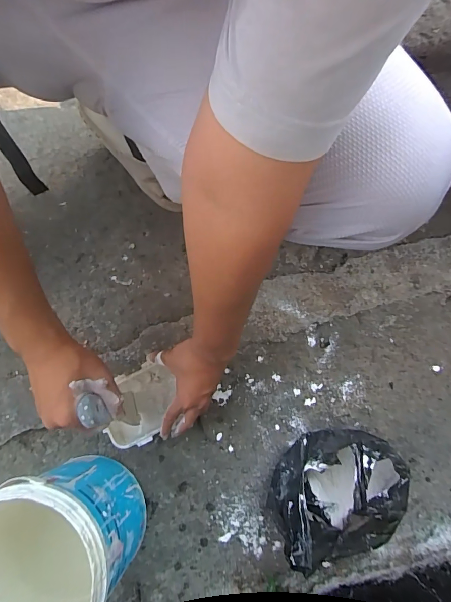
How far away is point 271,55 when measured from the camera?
0.173m

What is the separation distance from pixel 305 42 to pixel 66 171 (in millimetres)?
639

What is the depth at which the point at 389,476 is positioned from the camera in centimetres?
53.2

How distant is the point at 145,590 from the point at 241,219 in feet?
1.888

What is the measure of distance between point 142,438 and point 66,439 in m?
0.140

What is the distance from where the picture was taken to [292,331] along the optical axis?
0.623 metres

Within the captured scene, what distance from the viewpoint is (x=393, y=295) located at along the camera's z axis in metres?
0.635

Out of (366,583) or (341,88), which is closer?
(341,88)

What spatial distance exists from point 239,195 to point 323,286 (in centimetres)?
44.4

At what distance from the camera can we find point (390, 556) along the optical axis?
534 millimetres

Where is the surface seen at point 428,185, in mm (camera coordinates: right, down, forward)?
(153, -87, 272)

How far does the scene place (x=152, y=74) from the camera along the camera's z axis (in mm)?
295

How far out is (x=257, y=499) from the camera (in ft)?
1.844

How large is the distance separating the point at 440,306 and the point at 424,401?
0.552 feet

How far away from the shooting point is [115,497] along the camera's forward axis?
47.9 centimetres

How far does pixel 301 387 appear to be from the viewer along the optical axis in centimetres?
60.3

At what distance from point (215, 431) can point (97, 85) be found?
494 millimetres

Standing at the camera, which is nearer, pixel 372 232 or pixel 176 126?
pixel 372 232

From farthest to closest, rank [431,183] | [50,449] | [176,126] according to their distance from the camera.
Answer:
[50,449], [176,126], [431,183]

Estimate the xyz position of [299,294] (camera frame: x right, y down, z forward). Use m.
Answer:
(0.131, -0.011, 0.636)

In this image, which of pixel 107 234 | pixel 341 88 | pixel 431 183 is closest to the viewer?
pixel 341 88

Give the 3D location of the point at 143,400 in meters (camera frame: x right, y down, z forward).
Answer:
(-0.130, 0.157, 0.572)
